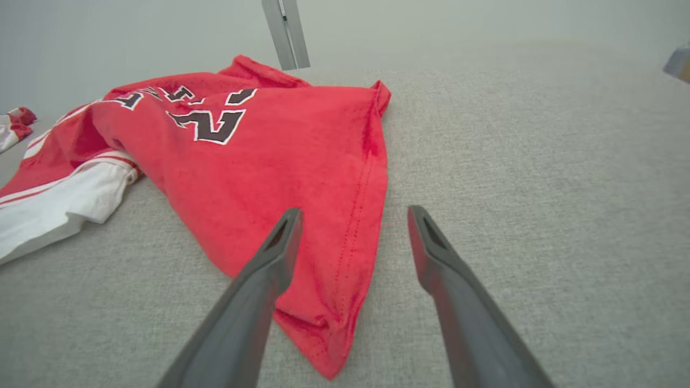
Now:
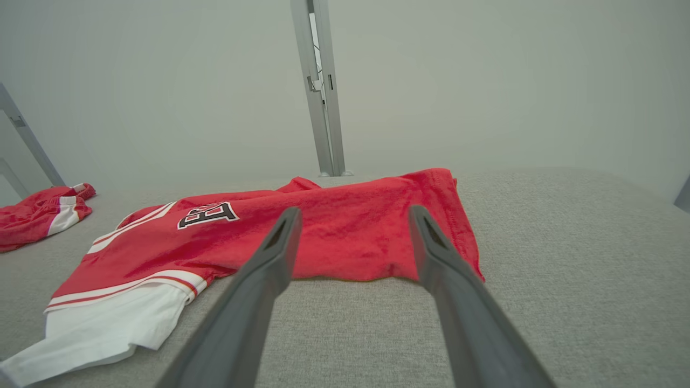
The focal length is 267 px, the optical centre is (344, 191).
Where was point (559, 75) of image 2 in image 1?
out of view
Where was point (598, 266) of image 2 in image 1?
[560, 104]
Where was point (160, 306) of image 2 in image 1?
[99, 181]
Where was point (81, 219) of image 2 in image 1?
[20, 138]
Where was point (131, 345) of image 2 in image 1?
[70, 215]
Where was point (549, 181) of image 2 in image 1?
[520, 44]
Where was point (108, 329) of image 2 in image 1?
[45, 208]
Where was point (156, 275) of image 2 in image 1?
[93, 159]
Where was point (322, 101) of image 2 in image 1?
out of view
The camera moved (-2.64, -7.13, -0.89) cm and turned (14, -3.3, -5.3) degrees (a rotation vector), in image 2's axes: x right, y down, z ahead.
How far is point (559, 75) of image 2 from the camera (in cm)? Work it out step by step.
In image 1: out of view, so can't triangulate
Depth by eye ≈ 58.2 cm
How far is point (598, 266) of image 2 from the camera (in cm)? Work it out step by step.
In image 1: (560, 104)
Lens distortion: too large to triangulate
Depth by eye ≈ 23.8 cm
